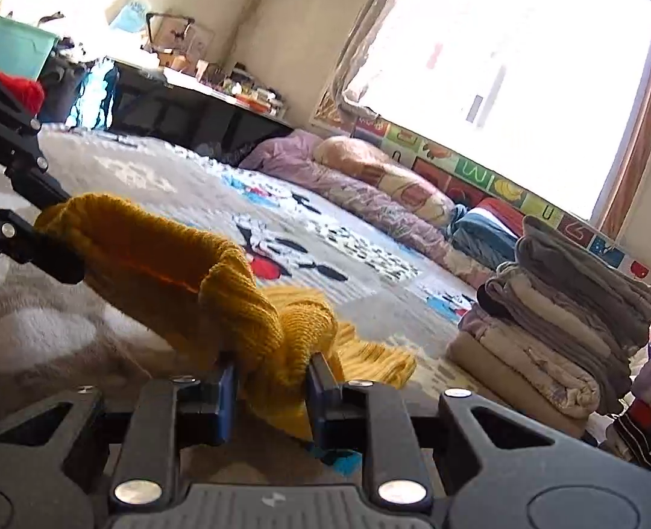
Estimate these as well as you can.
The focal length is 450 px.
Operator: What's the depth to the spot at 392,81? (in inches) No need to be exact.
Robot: 81 in, roughly.
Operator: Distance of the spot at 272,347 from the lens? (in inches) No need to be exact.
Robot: Roughly 5 in from the viewpoint.
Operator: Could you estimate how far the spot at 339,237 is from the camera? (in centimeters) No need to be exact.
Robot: That's 109 cm.
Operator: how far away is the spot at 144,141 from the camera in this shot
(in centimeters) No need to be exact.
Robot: The depth is 109 cm.
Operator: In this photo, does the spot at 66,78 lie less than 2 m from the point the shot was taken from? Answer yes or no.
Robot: Yes
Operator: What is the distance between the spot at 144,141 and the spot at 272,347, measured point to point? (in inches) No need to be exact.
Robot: It's about 44 in.
